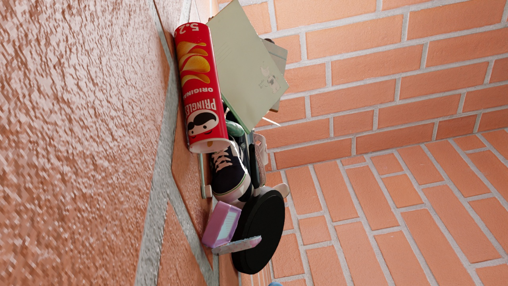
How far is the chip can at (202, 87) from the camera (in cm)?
63.3
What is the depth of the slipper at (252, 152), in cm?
102.9
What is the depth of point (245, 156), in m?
0.92
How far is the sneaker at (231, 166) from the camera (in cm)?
77.7
